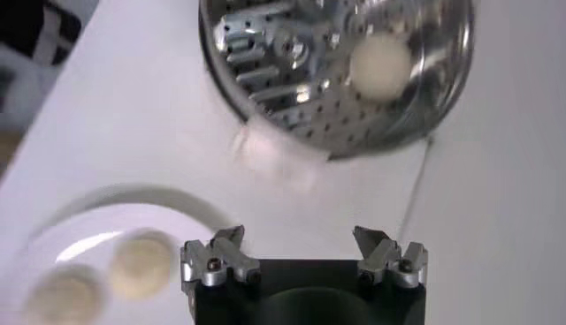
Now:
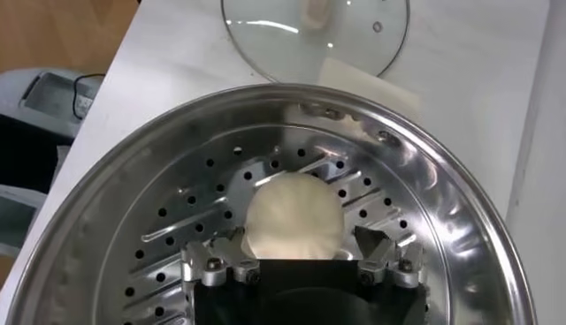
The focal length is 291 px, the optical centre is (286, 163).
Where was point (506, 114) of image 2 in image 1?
out of view
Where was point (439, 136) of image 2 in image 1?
out of view
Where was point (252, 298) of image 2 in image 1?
on the gripper
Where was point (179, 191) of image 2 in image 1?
out of view
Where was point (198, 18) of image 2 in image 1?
out of view
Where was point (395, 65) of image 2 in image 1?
out of view
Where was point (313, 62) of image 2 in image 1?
out of view
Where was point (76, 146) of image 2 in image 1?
out of view
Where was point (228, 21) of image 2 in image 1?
out of view
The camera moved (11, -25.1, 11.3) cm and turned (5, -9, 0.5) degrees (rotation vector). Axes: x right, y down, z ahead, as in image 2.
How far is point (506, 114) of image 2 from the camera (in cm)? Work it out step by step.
Match in image 1: out of view, so can't triangulate
Depth by eye ≈ 43.9 cm
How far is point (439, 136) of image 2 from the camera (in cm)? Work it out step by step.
Match in image 1: out of view, so can't triangulate
Depth by eye ≈ 42.3 cm
